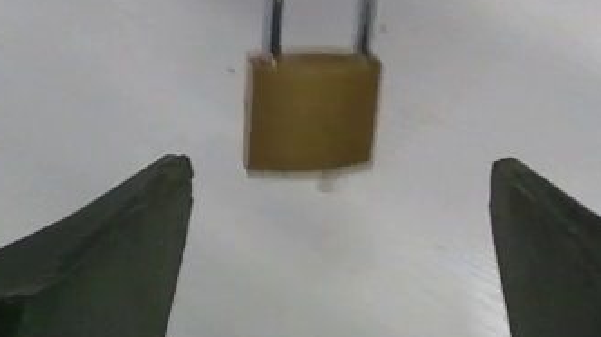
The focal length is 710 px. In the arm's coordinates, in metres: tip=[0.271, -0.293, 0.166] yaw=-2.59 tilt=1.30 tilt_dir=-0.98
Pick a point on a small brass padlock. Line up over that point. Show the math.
Small brass padlock: pixel (310, 111)
Where the gripper would land: (338, 174)
Offset right in the picture ≈ -0.005 m
Offset up in the picture ≈ 0.011 m
Picture right, in the arm's axes = (cos(yaw), sin(yaw)) = (cos(-2.59), sin(-2.59)) = (-0.852, -0.524)
Picture up, in the arm's axes = (-sin(yaw), cos(yaw)) = (0.524, -0.852)
Move = offset right × picture right + offset up × picture up = -0.005 × (-0.852, -0.524) + 0.011 × (0.524, -0.852) = (0.010, -0.007) m
Goal = tip + move = (0.271, -0.293) + (0.010, -0.007) = (0.281, -0.300) m
Distance to move = √(0.010² + (-0.007)²) = 0.012 m
Already lined up (within 0.02 m)? 0.012 < 0.02, so yes
